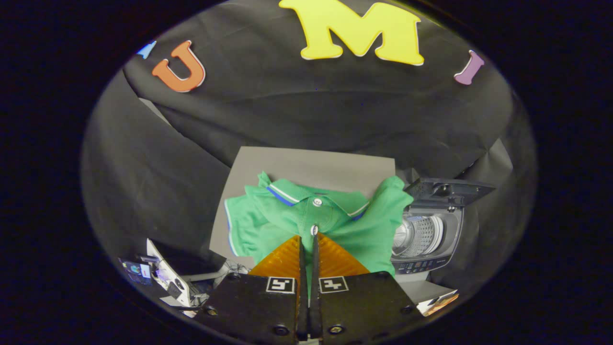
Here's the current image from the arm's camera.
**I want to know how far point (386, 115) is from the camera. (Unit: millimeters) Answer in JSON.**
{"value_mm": 579}

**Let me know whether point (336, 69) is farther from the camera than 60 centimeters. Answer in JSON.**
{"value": false}

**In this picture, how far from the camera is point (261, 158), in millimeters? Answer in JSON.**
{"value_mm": 354}

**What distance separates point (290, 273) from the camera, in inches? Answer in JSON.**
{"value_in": 3.1}

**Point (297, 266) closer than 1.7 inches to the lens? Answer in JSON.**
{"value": false}

